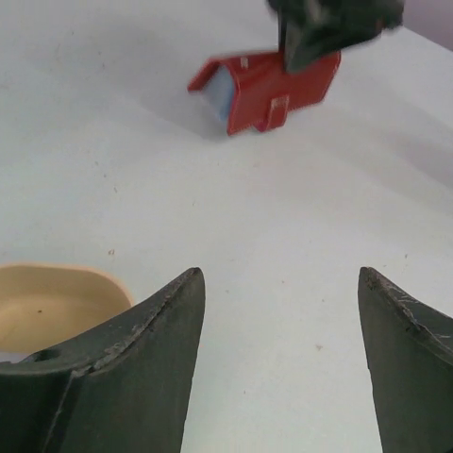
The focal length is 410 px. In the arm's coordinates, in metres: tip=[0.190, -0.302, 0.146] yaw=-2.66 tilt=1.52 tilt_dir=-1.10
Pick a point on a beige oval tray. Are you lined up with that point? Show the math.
Beige oval tray: pixel (20, 307)
Where the gripper would land if it went straight down: (234, 383)
Error right in the picture ≈ -0.134 m
Error up in the picture ≈ 0.033 m
Picture right, in the arm's axes = (cos(yaw), sin(yaw)) = (cos(-2.66), sin(-2.66)) = (-0.886, -0.463)
Picture up, in the arm's axes = (-sin(yaw), cos(yaw)) = (0.463, -0.886)
Move = error right · picture right + error up · picture up = -0.134 · (-0.886, -0.463) + 0.033 · (0.463, -0.886) = (0.134, 0.033) m
New position = tip + move = (0.190, -0.302) + (0.134, 0.033) = (0.324, -0.269) m
Length of the move = √(0.134² + 0.033²) = 0.138 m
Lined up (within 0.02 m)? 0.138 ≥ 0.02, so no
